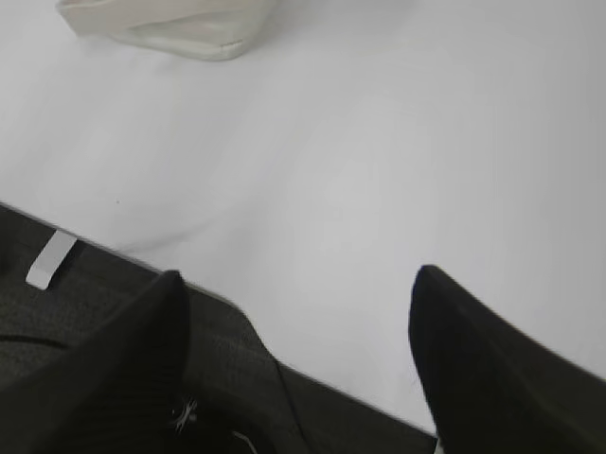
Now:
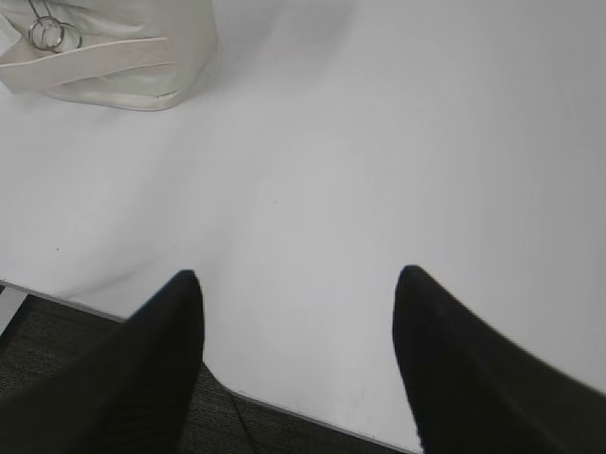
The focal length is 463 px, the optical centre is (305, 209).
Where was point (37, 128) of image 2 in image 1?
[99, 72]
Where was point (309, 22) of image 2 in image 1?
out of view
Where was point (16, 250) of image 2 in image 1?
[76, 198]
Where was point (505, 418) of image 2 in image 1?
on the gripper
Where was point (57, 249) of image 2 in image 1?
[116, 201]
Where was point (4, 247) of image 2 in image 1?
[65, 194]
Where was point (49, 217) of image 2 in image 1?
[109, 167]
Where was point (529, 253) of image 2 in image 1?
out of view
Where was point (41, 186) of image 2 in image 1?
[102, 135]
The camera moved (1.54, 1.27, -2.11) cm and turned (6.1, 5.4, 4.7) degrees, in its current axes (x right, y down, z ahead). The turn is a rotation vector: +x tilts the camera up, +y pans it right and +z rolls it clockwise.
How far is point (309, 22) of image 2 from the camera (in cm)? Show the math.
In image 1: out of view, so can't triangulate
Estimated depth ≈ 46.9 cm
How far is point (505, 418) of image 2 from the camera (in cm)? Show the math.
In image 1: it moves with the camera, so can't triangulate
Estimated depth ≈ 6.2 cm
